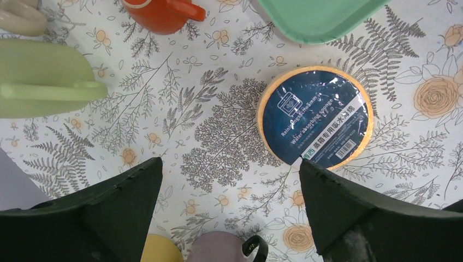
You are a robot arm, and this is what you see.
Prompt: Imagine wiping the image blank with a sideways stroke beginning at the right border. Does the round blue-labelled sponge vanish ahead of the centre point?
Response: Yes

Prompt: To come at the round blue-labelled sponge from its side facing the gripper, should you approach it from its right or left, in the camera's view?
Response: Left

